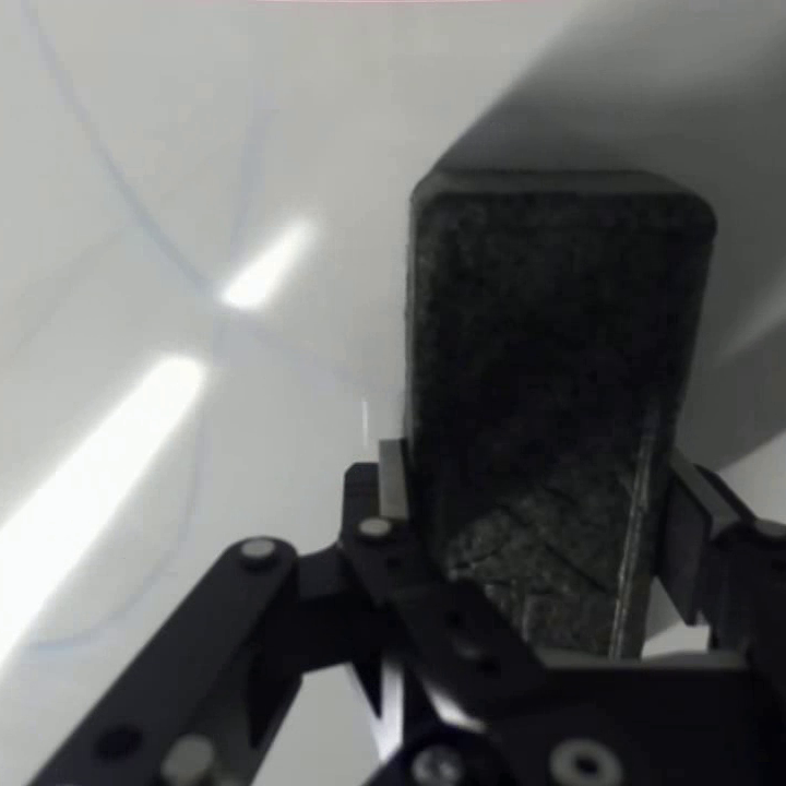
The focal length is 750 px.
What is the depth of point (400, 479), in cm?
14.4
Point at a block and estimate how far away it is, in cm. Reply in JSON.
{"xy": [552, 350], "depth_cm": 13.1}
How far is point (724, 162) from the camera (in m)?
0.146
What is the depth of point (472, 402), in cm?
13.5
